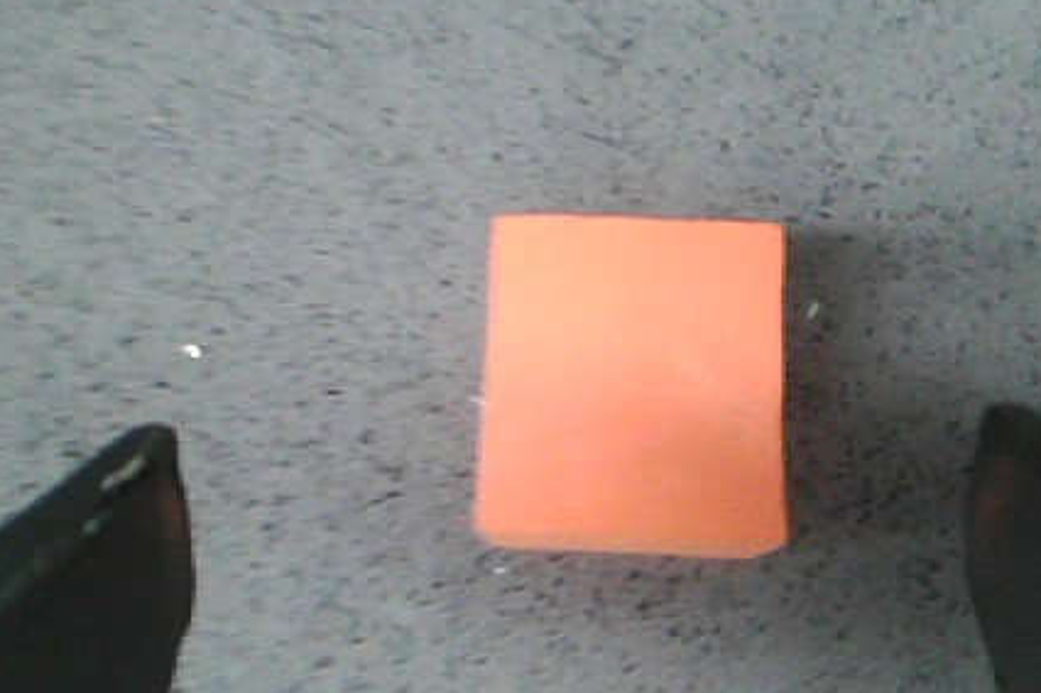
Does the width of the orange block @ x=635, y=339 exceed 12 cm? no
